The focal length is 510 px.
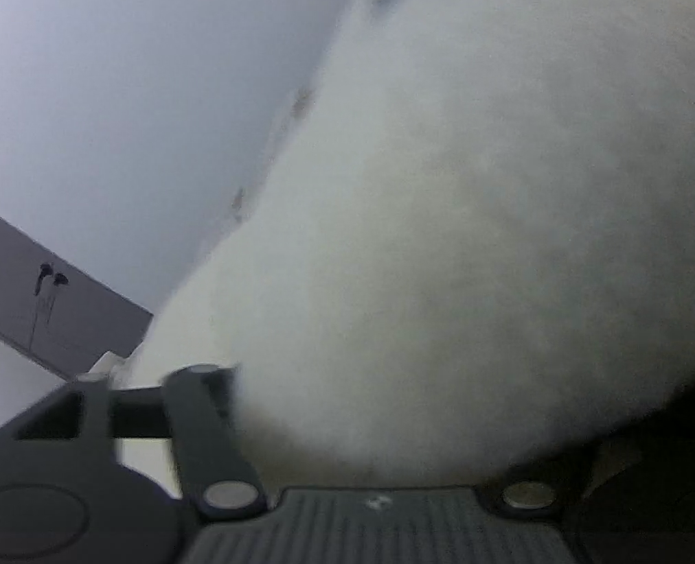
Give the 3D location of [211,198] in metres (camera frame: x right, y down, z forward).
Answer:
(-0.365, -0.217, 1.328)

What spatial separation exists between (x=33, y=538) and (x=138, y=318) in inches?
71.01

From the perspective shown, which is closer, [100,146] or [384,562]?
[384,562]

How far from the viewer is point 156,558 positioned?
0.049 meters

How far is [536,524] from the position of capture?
0.057m

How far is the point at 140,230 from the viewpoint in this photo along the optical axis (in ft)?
4.719

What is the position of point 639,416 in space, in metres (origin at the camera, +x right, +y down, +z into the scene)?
(0.048, 0.024, 0.074)

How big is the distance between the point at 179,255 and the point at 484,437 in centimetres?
151.2

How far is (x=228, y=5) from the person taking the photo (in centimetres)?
95.3

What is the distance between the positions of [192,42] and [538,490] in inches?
46.09

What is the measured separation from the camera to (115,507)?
55 mm

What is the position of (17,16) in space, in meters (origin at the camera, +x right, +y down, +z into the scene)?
(-0.858, -0.642, 0.981)

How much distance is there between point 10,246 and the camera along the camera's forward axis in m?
1.573

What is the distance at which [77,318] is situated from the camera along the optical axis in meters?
1.763

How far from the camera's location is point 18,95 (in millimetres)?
1148

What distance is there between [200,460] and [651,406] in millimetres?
71

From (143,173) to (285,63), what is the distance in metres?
0.524

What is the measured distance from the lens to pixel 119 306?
1.679 metres

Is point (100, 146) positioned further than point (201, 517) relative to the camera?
Yes

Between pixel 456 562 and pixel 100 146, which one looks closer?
pixel 456 562

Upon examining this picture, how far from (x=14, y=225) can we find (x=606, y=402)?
1875mm
